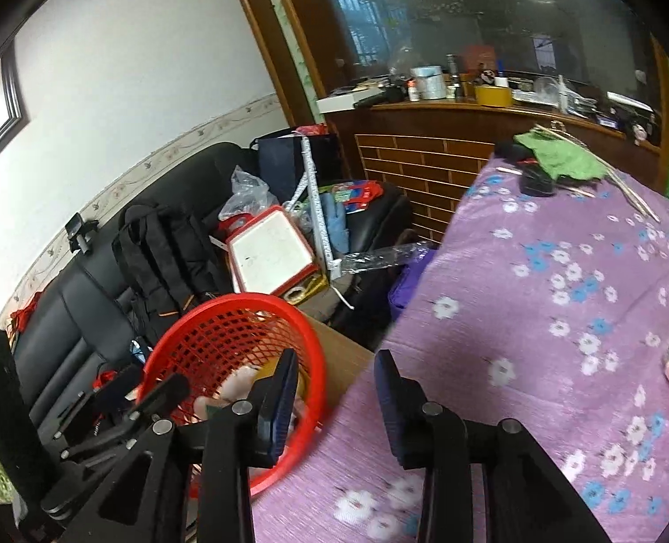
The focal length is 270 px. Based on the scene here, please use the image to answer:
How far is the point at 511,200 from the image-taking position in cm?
31.3

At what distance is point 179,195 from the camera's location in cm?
91.9

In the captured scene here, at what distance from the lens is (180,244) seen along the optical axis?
0.654 meters

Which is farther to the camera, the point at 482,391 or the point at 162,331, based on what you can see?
the point at 162,331

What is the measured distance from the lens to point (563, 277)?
0.213 m

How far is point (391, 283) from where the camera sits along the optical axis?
0.889m

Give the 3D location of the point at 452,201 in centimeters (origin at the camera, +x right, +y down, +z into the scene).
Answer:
(39.6, -24.1, 83.0)

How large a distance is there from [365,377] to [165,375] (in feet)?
0.722

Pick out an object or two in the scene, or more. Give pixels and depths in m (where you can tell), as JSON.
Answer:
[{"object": "sofa", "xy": [83, 299]}, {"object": "bench", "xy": [537, 334], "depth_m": 0.184}]

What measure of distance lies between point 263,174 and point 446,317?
93.7 centimetres

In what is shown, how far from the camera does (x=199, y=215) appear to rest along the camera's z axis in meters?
0.959

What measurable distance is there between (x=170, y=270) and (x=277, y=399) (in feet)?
2.282

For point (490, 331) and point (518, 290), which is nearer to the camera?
point (490, 331)

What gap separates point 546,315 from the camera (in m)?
0.193

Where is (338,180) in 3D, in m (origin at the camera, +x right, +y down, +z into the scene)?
(0.014, -0.365, 1.049)

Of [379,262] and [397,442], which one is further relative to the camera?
[379,262]

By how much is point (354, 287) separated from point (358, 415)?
0.566 metres

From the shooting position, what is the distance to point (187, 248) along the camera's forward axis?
664mm
